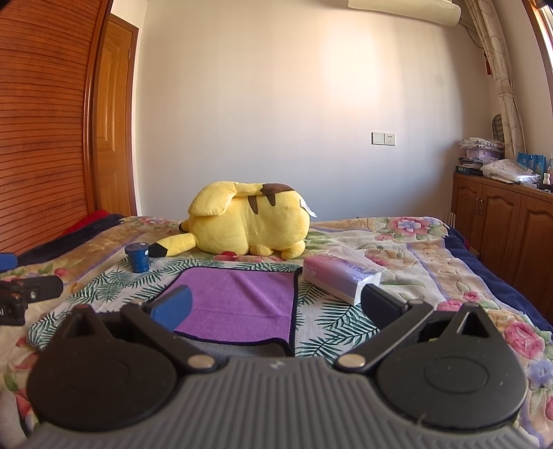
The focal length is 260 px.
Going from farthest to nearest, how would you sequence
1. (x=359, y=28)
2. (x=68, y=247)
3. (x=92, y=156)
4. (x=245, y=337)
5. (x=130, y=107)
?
(x=130, y=107) → (x=359, y=28) → (x=92, y=156) → (x=68, y=247) → (x=245, y=337)

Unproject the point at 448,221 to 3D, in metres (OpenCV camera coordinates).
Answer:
(1.194, -0.040, 1.512)

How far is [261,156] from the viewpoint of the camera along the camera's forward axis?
5.451 ft

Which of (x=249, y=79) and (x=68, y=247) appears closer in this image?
(x=68, y=247)

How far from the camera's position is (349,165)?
160.2 centimetres

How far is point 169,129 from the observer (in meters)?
1.684

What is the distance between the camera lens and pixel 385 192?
63.30 inches

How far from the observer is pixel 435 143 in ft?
4.788

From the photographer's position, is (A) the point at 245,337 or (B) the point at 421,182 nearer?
(A) the point at 245,337

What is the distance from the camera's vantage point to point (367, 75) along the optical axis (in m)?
1.423

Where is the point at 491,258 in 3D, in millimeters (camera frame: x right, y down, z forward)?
(1191, 179, 1054)

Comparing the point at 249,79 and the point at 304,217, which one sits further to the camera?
the point at 249,79

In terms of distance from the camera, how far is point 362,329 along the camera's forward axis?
38.1 cm

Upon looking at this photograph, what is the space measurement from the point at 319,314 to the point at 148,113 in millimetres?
1940

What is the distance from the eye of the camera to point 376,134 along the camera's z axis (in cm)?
152.2

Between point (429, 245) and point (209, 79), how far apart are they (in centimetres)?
169.1

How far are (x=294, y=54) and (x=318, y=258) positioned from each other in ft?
5.045

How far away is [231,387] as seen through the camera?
4.7 cm

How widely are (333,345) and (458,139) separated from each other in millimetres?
1791

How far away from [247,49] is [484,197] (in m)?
1.804

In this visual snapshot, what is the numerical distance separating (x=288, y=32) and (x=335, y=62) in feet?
1.321

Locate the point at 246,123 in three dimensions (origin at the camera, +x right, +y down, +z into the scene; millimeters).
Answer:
(-212, -692, 1614)

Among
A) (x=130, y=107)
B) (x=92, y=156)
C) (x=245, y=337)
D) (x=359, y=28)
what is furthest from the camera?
(x=130, y=107)
